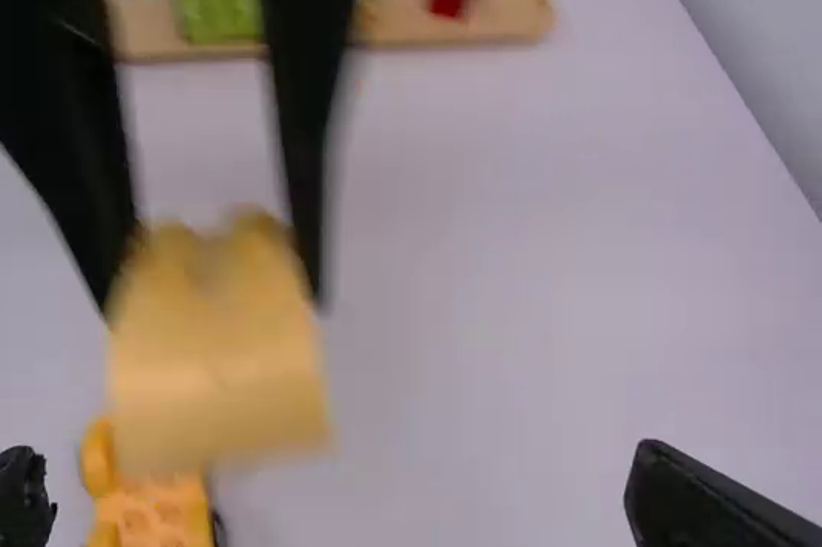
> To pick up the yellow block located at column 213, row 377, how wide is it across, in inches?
The yellow block located at column 213, row 377: about 1.3 inches.
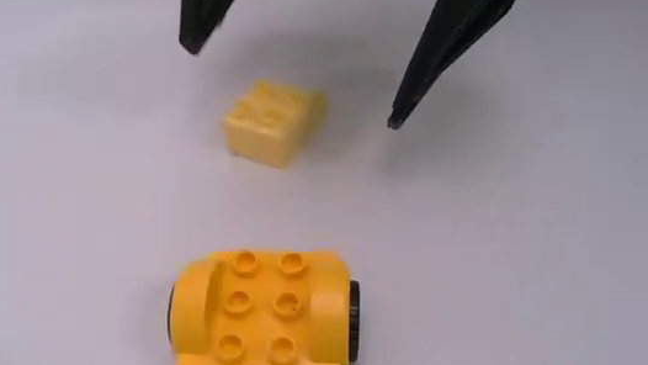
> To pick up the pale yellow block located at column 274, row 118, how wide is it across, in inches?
The pale yellow block located at column 274, row 118: about 1.6 inches.
